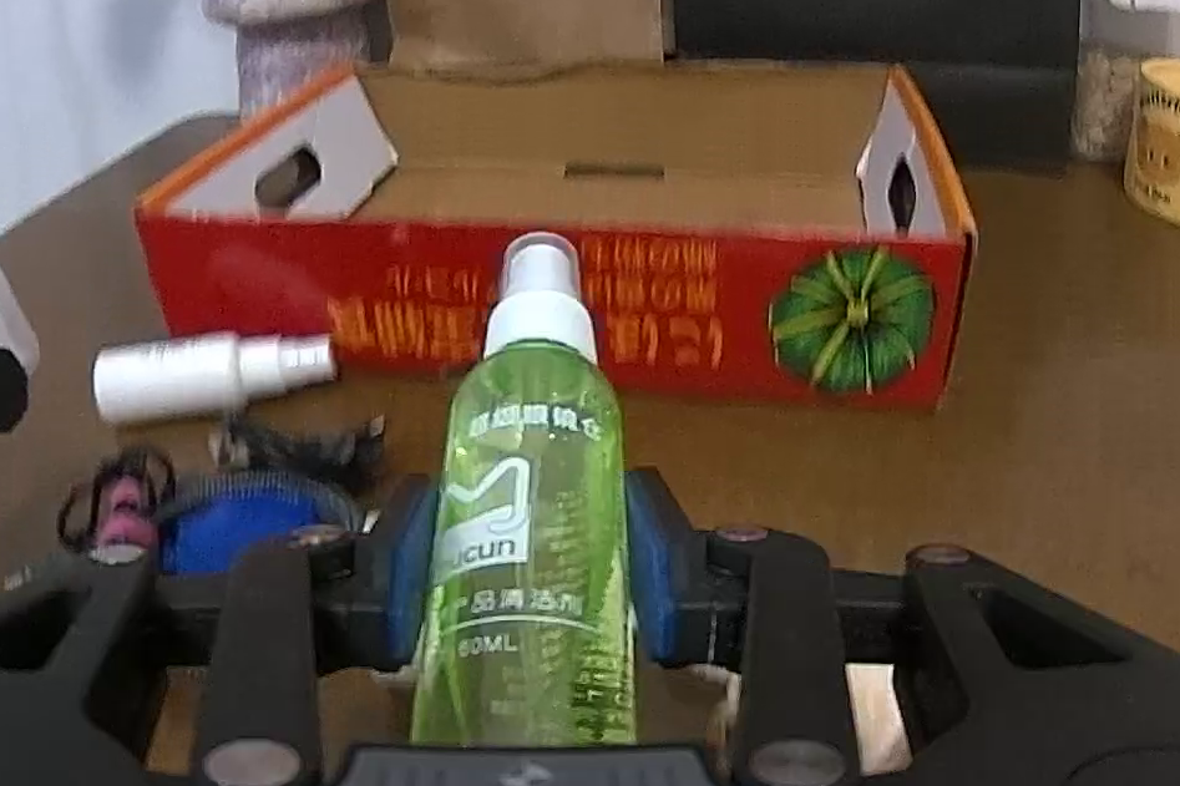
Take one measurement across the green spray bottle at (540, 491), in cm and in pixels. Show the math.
Physical size ~ 2.6 cm
Edge pixels: (440, 491), (624, 491)
Size in pixels = 624 - 440 = 184 px
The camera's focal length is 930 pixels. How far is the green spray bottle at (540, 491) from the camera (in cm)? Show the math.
Distance from the camera = focal length * physical size / size in pixels = 930 * 2.6 / 184 = 13.1 cm
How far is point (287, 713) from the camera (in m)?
0.062
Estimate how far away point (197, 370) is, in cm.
34.4
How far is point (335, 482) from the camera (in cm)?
29.4
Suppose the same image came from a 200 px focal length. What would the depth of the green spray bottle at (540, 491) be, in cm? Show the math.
Distance from the camera = focal length * physical size / size in pixels = 200 * 2.6 / 184 = 2.8 cm
